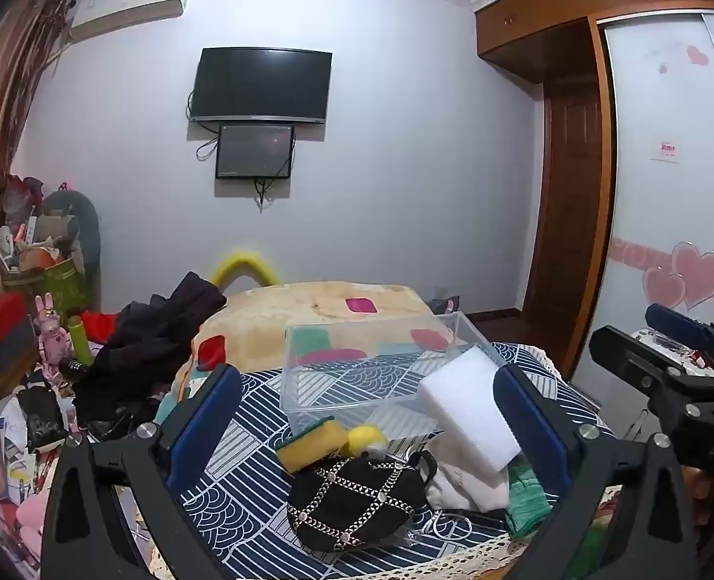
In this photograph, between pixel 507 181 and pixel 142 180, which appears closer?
pixel 142 180

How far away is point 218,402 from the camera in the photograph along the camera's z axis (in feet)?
0.291

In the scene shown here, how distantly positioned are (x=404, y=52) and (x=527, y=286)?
200.0cm

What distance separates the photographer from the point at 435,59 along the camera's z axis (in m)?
1.516

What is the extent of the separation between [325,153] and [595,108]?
1892mm

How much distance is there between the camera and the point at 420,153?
1.705 m

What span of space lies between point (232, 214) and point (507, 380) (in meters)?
1.632

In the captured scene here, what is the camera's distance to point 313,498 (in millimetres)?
218

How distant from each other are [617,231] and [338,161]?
1.479 metres

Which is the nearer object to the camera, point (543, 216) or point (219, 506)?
point (219, 506)

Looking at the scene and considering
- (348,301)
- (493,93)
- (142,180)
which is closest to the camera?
(348,301)

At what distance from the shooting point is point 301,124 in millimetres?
1450

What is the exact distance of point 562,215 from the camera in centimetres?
181.6

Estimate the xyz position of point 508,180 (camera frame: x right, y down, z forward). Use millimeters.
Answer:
(1133, -816, 1969)

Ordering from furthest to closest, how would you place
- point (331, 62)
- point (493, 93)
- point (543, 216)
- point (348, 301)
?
point (543, 216) → point (493, 93) → point (331, 62) → point (348, 301)

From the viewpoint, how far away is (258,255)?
1.611 metres

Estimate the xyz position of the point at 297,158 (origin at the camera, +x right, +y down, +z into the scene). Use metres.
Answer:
(-0.327, -0.702, 1.507)

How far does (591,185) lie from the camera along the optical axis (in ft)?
4.970

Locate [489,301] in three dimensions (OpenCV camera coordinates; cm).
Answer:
(106.1, 9.4, 227.1)

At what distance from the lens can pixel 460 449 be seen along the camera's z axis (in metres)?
0.247

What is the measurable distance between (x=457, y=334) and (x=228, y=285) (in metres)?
1.450

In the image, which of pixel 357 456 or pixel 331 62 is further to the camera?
pixel 331 62

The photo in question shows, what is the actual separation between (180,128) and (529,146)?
2.434 m
